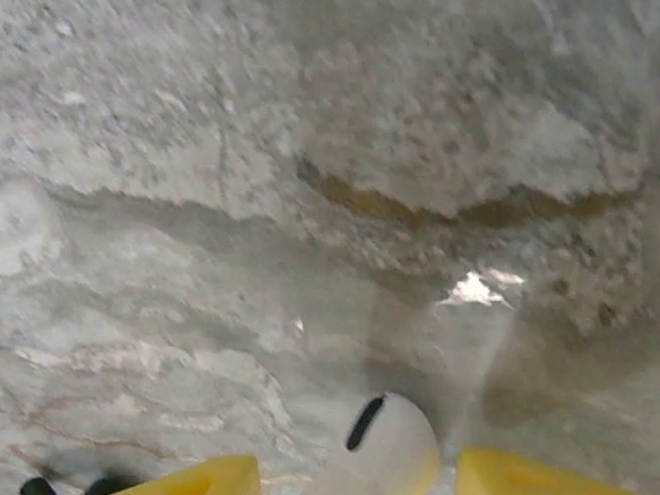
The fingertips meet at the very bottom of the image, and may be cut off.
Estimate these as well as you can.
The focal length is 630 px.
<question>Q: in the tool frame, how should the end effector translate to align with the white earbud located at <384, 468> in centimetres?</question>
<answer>Right: 0.4 cm, then up: 0.5 cm.</answer>
